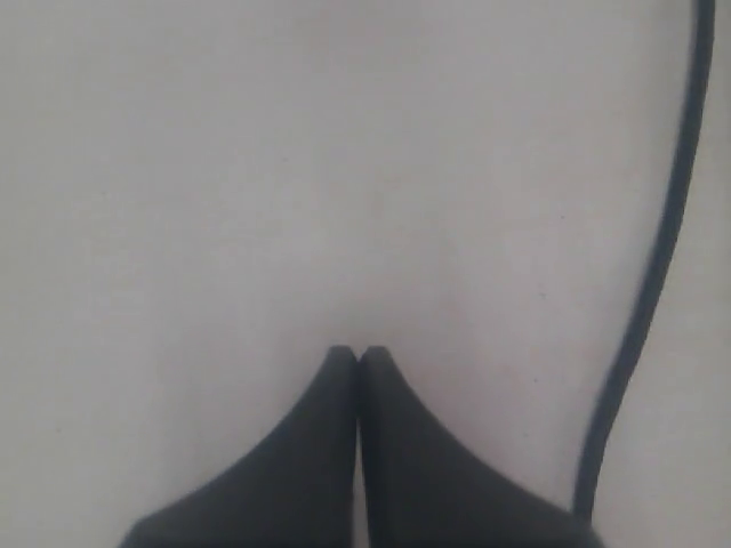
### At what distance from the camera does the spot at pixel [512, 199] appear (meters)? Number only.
0.241

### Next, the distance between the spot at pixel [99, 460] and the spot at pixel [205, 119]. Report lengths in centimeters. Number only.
14.9

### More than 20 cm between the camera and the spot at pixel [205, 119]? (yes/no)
Yes

